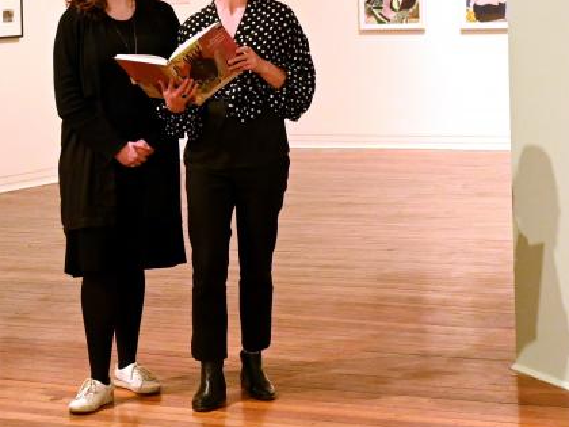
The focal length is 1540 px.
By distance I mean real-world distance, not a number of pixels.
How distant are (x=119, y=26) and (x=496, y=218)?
18.6 ft

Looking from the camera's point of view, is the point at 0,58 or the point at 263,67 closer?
the point at 263,67

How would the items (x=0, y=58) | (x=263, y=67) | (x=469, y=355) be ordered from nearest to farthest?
(x=263, y=67)
(x=469, y=355)
(x=0, y=58)

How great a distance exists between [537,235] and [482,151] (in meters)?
10.2

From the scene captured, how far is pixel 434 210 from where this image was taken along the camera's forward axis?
11.6 m

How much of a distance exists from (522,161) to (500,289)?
209cm

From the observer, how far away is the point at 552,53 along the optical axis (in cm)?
600

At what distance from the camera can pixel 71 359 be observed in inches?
272

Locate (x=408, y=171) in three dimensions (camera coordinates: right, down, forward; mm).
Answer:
(1174, -398, 14533)

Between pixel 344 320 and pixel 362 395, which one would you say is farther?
pixel 344 320

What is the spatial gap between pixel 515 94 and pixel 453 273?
8.84ft

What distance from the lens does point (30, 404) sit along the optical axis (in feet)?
20.1

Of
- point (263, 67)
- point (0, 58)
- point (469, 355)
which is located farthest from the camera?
point (0, 58)

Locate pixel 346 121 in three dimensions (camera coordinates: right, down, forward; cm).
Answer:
(69, -104, 1729)

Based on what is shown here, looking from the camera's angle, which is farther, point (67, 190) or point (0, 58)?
point (0, 58)

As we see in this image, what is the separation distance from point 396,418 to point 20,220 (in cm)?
652

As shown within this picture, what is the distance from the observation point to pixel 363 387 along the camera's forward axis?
6.21m

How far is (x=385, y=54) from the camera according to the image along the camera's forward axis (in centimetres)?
1698

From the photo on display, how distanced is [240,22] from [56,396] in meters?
1.71

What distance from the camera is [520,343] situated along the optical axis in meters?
6.38

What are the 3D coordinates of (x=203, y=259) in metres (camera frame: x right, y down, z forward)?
(-0.31, 0.18, 5.88)

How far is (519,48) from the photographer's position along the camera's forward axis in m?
6.17

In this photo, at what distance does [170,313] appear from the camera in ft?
25.9
